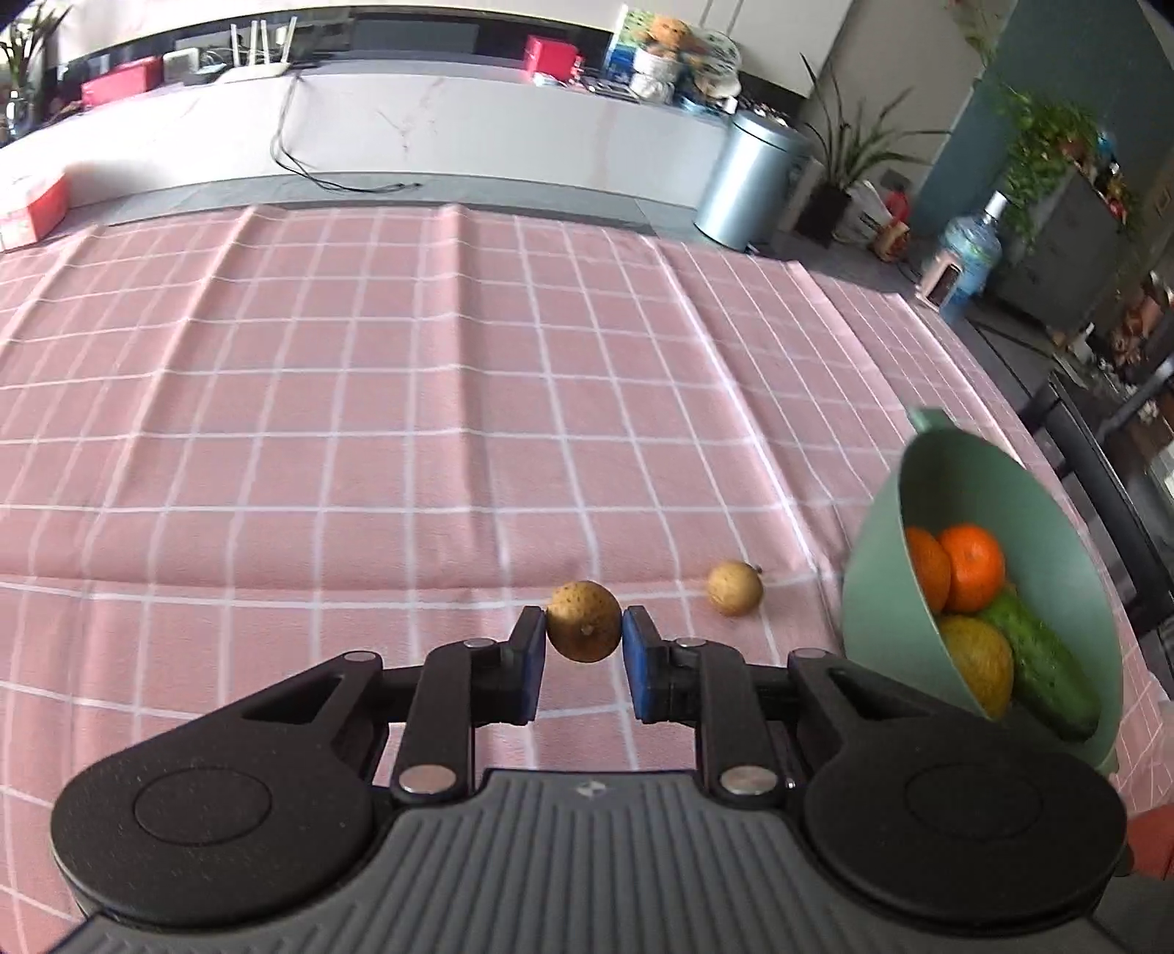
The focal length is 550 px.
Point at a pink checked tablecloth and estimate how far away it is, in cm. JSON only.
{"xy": [367, 404], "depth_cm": 25.6}
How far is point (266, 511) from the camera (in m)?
0.205
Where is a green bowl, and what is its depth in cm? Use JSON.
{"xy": [874, 558], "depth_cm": 20.3}
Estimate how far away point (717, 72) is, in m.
1.315
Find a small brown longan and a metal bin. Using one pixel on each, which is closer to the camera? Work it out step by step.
Small brown longan: pixel (584, 621), depth: about 13.8 cm
Metal bin: pixel (749, 180), depth: about 128.8 cm
Comparison: 13.8 < 128.8
Closer: small brown longan
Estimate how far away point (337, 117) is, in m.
1.082
